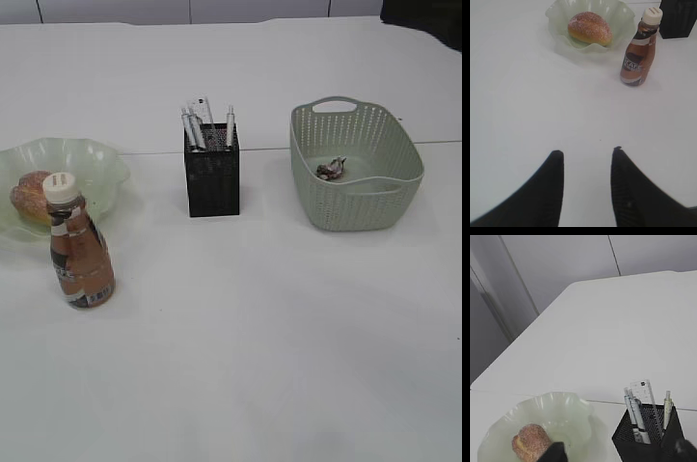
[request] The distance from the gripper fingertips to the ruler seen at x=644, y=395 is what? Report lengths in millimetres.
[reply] Approximately 357 millimetres
